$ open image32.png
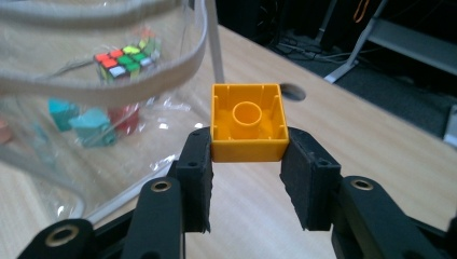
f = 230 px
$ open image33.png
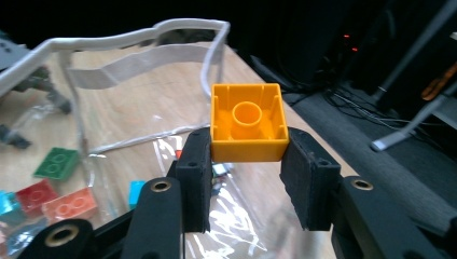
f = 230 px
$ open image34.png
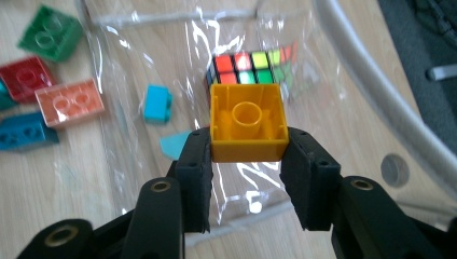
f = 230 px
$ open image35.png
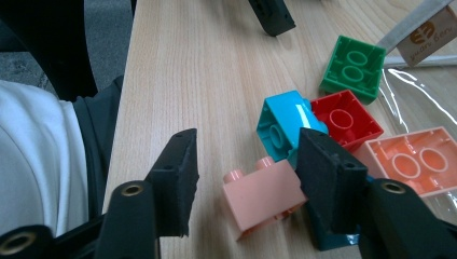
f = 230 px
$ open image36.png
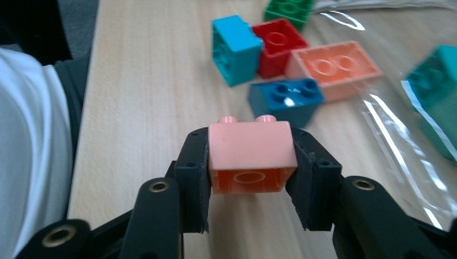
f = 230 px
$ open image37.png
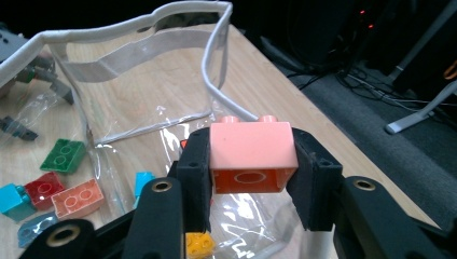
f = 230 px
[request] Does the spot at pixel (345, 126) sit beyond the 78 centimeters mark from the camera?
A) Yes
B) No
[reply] A
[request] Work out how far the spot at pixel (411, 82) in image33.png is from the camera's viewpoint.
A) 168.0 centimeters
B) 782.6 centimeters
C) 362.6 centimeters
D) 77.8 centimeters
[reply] A
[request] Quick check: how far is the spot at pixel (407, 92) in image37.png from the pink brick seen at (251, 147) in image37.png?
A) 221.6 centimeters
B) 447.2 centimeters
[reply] A
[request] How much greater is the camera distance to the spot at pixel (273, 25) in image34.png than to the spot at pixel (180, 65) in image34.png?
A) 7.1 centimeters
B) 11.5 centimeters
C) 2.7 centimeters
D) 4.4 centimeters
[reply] D
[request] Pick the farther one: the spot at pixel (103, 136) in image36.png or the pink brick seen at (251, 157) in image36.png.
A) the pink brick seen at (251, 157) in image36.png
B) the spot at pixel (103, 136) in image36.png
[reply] B
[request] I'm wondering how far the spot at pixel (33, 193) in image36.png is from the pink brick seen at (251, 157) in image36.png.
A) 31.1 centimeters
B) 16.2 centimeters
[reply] B
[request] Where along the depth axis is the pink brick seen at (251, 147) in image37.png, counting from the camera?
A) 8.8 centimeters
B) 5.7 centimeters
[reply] A
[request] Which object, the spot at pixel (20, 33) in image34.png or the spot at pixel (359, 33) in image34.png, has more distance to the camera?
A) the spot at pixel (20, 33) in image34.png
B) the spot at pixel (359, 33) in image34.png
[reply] B
